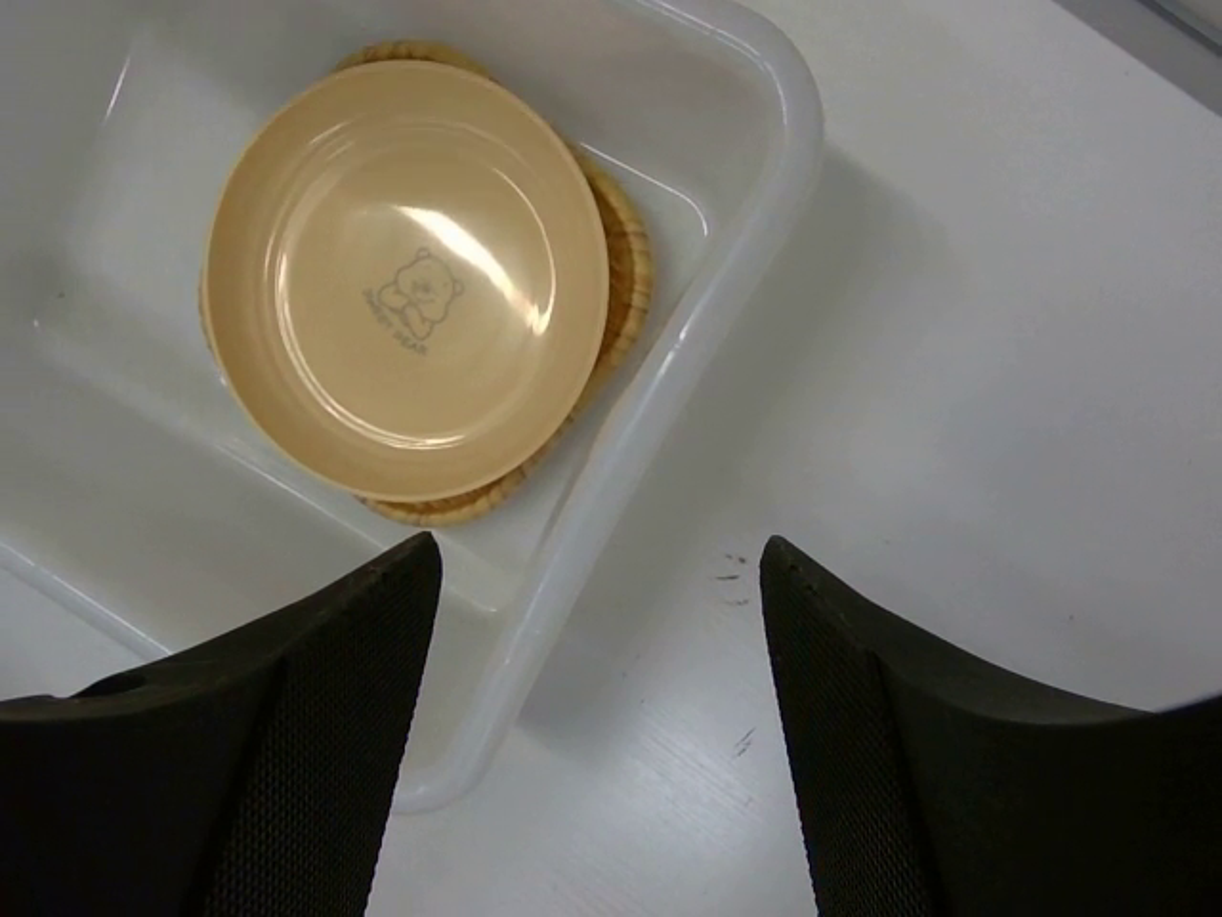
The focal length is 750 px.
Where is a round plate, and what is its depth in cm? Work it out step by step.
Pixel: (405, 287)
Edges: (261, 134), (554, 427)
Apparent size = sqrt((554 - 261)^2 + (427 - 134)^2) = 414 px
Real size: about 19.5 cm
Distance from the camera = focal length * real size / apparent size = 750 * 19.5 / 414 = 35.3 cm
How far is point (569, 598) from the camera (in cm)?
26.7
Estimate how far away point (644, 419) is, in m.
0.249
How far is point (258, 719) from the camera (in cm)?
7.6
